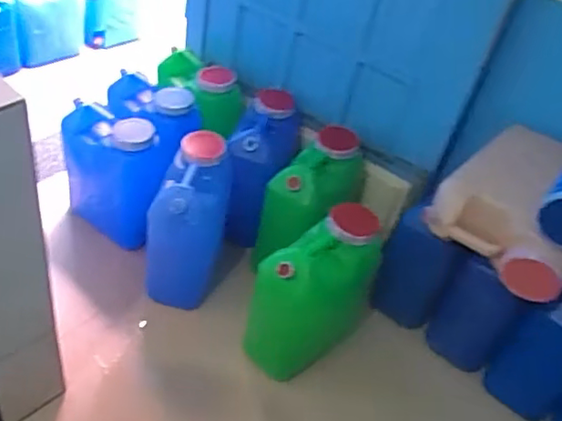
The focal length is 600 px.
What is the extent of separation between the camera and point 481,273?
1.592 meters

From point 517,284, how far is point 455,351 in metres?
0.466

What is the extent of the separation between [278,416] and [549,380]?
0.661 m

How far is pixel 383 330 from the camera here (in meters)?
1.780

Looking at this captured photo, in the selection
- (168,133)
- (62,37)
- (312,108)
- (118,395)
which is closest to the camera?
(118,395)

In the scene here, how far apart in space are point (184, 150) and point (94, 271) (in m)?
0.469

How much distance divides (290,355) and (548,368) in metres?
0.616

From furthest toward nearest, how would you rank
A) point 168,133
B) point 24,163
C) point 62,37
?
1. point 62,37
2. point 168,133
3. point 24,163

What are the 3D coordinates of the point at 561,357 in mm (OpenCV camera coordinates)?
(652, 350, 1528)

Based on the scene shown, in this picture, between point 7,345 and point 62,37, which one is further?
point 62,37

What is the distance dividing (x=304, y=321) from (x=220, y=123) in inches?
27.76

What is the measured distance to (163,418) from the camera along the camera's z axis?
1499 mm

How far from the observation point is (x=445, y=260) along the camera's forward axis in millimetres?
1628

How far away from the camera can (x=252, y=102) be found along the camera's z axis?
5.857 feet

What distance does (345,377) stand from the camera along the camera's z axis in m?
1.599

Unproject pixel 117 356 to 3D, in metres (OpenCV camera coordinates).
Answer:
(-0.430, 0.385, 1.526)

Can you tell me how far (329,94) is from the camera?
6.326 ft

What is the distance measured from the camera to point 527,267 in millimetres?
1294

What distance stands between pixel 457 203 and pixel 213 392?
75.7cm

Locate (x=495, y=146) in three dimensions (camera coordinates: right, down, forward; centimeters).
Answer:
(48.6, -14.6, 148.3)

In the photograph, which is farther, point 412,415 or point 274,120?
point 274,120

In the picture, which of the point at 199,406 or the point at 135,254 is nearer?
the point at 199,406

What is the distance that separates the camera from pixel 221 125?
186.4 centimetres
